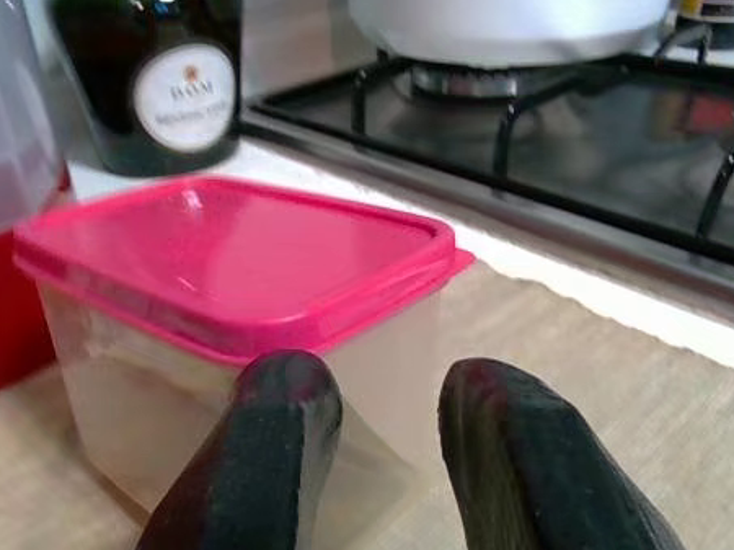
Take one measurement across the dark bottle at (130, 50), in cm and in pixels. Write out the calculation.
Real size ≈ 8.8 cm
Opposite edges: (64, 50), (238, 50)
Size in pixels = 238 - 64 = 174 px
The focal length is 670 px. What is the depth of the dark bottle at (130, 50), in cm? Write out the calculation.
Depth = focal length · real size / size in pixels = 670 · 8.8 / 174 = 33.9 cm
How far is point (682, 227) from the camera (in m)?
0.27
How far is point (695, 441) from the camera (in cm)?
19.2
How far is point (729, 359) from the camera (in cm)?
22.0
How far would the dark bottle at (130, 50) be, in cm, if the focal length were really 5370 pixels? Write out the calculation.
Depth = focal length · real size / size in pixels = 5370 · 8.8 / 174 = 271.6 cm
